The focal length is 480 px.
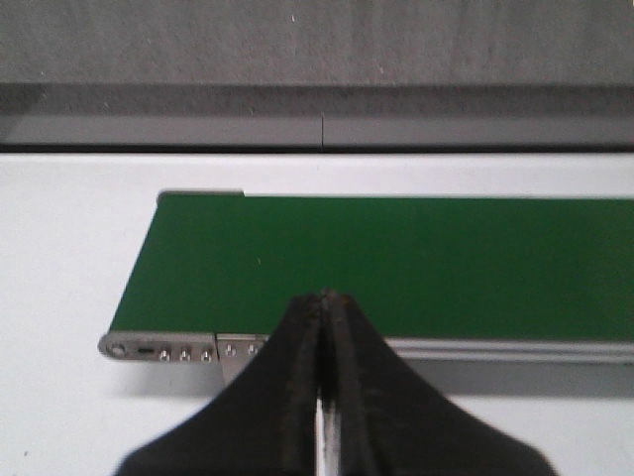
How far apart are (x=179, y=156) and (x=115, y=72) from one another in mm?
118

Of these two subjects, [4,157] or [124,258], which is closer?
[124,258]

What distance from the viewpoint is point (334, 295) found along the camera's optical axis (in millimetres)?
119

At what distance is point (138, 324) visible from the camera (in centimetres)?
34.1

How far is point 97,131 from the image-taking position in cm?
59.9

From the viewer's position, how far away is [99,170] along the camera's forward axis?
0.590m

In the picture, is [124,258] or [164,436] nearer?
[164,436]

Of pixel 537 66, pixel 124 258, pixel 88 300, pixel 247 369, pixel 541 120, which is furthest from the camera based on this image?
pixel 541 120

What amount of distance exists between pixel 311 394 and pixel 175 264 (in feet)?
1.063

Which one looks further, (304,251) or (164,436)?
(304,251)

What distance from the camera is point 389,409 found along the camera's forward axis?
0.070 metres

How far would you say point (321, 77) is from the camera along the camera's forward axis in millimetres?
553

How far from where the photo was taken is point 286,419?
2.66 inches

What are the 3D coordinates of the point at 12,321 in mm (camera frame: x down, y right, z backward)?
(92, -266, -426)

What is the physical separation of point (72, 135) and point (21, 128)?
2.33 inches

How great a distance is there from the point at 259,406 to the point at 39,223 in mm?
534

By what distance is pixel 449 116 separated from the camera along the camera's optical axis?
0.577 m

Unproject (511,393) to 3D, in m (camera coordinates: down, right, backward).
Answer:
(0.137, 0.150, -0.380)

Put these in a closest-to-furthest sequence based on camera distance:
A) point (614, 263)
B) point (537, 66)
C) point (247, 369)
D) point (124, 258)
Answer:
point (247, 369) → point (614, 263) → point (124, 258) → point (537, 66)

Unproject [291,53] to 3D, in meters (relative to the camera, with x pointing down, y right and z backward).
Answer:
(-0.179, -0.029, -0.537)

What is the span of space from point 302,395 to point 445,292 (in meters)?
0.304

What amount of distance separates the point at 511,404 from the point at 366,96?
34.9 cm

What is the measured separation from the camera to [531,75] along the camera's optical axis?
54.5 cm
